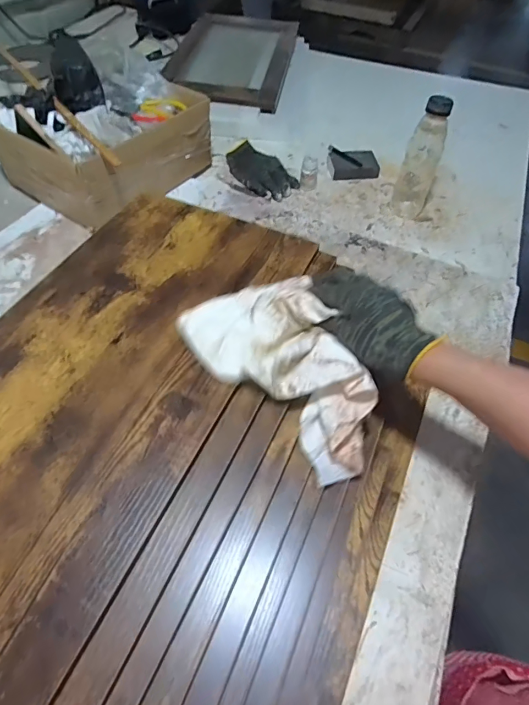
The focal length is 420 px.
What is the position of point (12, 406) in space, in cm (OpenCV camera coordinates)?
(-23.9, 5.1, 39.8)

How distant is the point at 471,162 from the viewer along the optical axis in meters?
1.034

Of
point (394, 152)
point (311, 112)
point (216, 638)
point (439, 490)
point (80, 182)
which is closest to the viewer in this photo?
point (216, 638)

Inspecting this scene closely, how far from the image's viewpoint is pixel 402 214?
0.827 m

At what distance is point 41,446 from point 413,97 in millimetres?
1115

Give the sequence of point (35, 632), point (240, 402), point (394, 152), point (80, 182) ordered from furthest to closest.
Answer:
1. point (394, 152)
2. point (80, 182)
3. point (240, 402)
4. point (35, 632)

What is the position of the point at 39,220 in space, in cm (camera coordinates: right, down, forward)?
(-40.2, -23.6, 75.1)

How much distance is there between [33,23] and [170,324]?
4.354ft

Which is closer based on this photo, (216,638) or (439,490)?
(216,638)

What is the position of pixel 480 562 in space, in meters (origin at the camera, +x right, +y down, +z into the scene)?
(0.687, 0.668, 1.334)

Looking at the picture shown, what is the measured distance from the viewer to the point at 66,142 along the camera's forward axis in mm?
703

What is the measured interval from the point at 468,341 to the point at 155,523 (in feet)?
1.663

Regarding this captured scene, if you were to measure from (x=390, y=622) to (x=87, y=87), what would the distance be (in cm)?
93.0

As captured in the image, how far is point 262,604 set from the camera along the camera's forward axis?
1.194 ft

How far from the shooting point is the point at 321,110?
1.030 m

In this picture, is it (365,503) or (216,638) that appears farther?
(365,503)

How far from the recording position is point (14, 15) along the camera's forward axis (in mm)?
1144

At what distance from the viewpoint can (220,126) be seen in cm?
99.7

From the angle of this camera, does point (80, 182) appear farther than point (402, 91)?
No

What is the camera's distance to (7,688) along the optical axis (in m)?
0.277

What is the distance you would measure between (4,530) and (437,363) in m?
0.395

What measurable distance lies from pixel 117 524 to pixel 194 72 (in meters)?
1.147

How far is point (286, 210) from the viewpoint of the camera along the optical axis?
0.814 meters
